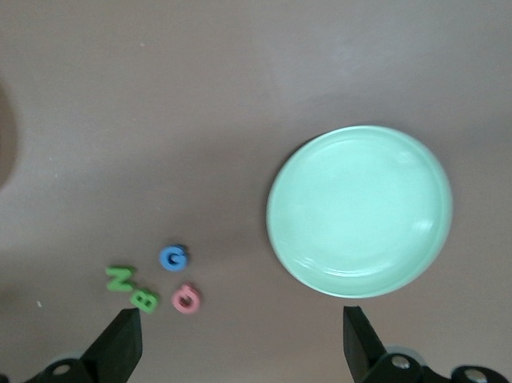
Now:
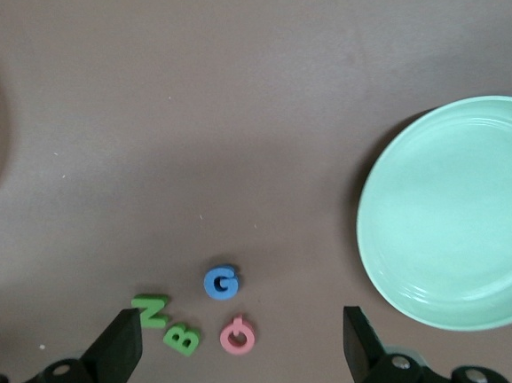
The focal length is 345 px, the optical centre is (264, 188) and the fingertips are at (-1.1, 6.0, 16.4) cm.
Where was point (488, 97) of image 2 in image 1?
[365, 126]
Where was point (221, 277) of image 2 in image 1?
[173, 254]
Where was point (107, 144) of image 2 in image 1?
[88, 152]
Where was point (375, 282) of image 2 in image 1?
[286, 263]
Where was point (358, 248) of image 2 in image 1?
[270, 235]
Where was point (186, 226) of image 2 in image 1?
[147, 215]
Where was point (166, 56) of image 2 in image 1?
[132, 89]
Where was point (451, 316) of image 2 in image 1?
[345, 288]
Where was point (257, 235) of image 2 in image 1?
[200, 223]
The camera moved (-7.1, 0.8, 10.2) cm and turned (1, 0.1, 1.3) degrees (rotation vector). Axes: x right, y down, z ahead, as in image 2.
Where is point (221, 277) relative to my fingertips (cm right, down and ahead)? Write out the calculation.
In image 1: (173, 254)
Lens distortion: small
Corrected for the turn = (173, 254) rotated by (-1, -0.1, -1.3) degrees = (174, 262)
Parallax in x = 174 - 221 = -47 px
Pixels from centre = 174 - 264 = -90 px
Depth = (focal length · move right - pixels from centre · move ahead) / parallax = (345 · (-7.1) - (-90) · 10.2) / (-47) = (-2449.5 - (-918)) / (-47) = -1531.5 / (-47) = 32.6 cm
Right of the camera = (x - centre x) · depth / focal length = (221 - 264) · 32.6 / 345 = -4.1 cm
Down from the camera = (y - centre y) · depth / focal length = (277 - 188) · 32.6 / 345 = 8.4 cm
Offset = (right, down, depth) - fingertips = (-4.1, 8.4, 32.6) - (-1.1, 6.0, 16.4) = (-3.0, 2.4, 16.2) cm
Between the fingers? no
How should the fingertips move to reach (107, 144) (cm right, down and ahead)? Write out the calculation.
In image 1: (88, 152)
Lens distortion: small, but there's too little parallax to triangulate reliably
Depth ≈ 29.6 cm
Right of the camera ≈ -13.6 cm
Down from the camera ≈ -3.9 cm
Offset = (right, down, depth) - fingertips = (-13.6, -3.9, 29.6) - (-1.1, 6.0, 16.4) = (-12.5, -9.9, 13.2) cm
Between the fingers? no
